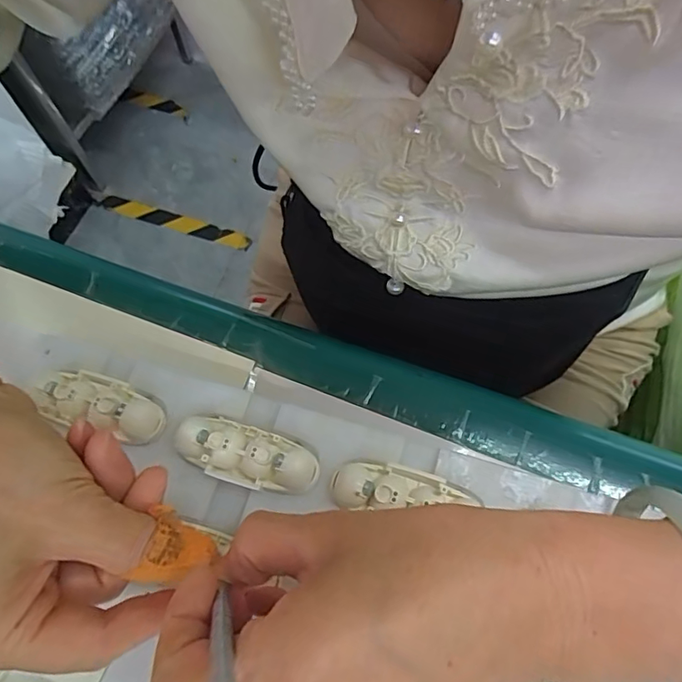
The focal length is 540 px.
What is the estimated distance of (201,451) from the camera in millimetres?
227

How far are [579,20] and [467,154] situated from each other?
0.214 feet

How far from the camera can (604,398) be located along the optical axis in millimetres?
426

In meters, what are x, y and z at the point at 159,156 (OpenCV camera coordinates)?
(-0.479, -0.488, 1.417)

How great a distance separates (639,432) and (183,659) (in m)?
0.48

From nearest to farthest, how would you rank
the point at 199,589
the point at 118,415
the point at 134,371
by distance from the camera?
the point at 199,589
the point at 118,415
the point at 134,371

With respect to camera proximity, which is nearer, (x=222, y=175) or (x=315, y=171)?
(x=315, y=171)

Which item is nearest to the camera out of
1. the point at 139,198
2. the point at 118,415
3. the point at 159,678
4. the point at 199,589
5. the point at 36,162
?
the point at 159,678

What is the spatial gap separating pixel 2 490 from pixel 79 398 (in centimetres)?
8.8

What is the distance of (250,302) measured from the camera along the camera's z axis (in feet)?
1.57

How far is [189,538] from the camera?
197 millimetres

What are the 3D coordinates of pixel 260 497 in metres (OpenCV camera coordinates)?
(-0.034, 0.067, 0.229)

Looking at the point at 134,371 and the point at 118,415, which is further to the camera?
the point at 134,371

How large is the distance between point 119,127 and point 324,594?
1.55m

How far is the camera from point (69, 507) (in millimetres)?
168

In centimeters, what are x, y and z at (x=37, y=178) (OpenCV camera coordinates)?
(-31.8, -17.0, 56.3)

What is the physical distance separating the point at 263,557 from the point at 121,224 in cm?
135.5

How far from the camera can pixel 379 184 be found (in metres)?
0.26

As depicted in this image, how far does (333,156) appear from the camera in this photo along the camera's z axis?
0.26m

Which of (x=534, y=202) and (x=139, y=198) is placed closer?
(x=534, y=202)

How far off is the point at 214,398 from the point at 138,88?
1.52 metres

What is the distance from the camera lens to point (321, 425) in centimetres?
24.2

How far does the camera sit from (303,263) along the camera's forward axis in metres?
0.41
